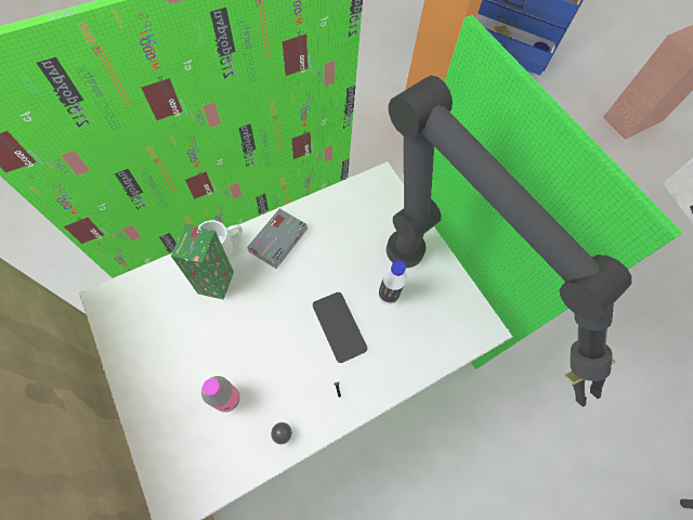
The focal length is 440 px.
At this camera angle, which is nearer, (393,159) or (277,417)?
(277,417)

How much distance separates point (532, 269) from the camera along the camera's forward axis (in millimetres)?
1078

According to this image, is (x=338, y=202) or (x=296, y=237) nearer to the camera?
(x=296, y=237)

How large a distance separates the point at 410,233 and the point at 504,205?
26.4 cm

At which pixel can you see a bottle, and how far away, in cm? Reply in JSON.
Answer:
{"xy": [220, 393], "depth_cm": 82.3}

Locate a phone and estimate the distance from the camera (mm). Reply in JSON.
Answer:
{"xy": [339, 327], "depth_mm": 1009}

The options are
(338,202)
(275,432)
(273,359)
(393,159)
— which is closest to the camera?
(275,432)

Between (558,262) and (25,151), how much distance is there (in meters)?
1.04

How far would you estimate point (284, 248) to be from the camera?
1.07 metres

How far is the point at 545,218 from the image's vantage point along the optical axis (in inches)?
27.36

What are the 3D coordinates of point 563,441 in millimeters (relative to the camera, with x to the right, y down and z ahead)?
(761, 636, 1544)

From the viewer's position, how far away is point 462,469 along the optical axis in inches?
58.64

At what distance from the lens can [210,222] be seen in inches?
40.90

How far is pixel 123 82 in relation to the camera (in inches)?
34.97

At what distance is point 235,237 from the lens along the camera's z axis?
1081 mm

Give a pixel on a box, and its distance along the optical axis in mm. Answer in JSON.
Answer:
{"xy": [203, 261], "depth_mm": 851}

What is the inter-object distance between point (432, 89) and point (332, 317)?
54.0 cm

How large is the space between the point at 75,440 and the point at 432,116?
840 mm

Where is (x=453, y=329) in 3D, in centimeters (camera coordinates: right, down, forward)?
(24.9, 16.3, 102.8)

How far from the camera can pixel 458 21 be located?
1.60 m
